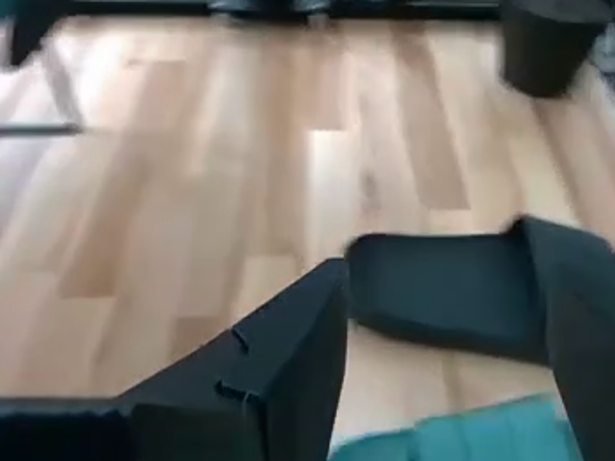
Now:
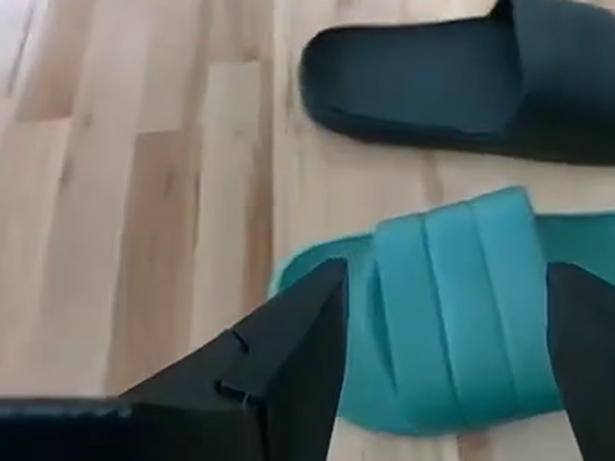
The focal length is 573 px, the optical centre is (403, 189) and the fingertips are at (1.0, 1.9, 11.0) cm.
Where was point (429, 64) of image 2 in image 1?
[452, 272]
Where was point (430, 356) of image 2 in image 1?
out of view
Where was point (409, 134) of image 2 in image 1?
[433, 334]
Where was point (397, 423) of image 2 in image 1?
out of view
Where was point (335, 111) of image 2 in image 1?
[368, 309]
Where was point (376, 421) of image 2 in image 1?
out of view
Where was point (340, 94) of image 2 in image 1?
[373, 293]
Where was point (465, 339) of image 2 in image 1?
out of view
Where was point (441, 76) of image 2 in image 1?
[461, 284]
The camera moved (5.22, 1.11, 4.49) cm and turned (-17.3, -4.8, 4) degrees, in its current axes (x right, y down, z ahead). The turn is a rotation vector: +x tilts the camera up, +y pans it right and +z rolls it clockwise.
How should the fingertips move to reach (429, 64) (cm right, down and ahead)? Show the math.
In image 1: (452, 272)
Lens distortion: small
With the camera's turn undone = (452, 272) rotated by (17.3, 4.8, -4) degrees = (501, 92)
Disparity in x = 501 − 429 = 72 px
Pixels from centre = 501 − 403 = 98 px
Depth = (focal length × move right − pixels from centre × move ahead) / disparity = (573 × 5.22 − 98 × 4.49) / 72 = (2991.06 − 440.02) / 72 = 2551.04 / 72 = 35.4 cm
Right of the camera = (x − centre x) × depth / focal length = (429 − 403) × 35.4 / 573 = 1.6 cm
Down from the camera = (y − centre y) × depth / focal length = (64 − 189) × 35.4 / 573 = -7.7 cm
From the fingertips = (right, down, depth) − fingertips = (1.6, -7.7, 35.4) − (1.0, 1.9, 11.0) = (0.6, -9.6, 24.4) cm
Between the fingers? no
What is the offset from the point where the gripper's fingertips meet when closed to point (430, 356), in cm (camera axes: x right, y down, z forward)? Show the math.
In image 1: out of view, so can't triangulate
Depth ≈ 24.6 cm
Right of the camera = (x − centre x) × depth / focal length = (430 − 403) × 24.6 / 573 = 1.2 cm
Down from the camera = (y − centre y) × depth / focal length = (356 − 189) × 24.6 / 573 = 7.2 cm
From the fingertips = (right, down, depth) − fingertips = (1.2, 7.2, 24.6) − (1.0, 1.9, 11.0) = (0.2, 5.3, 13.6) cm
Between the fingers? no
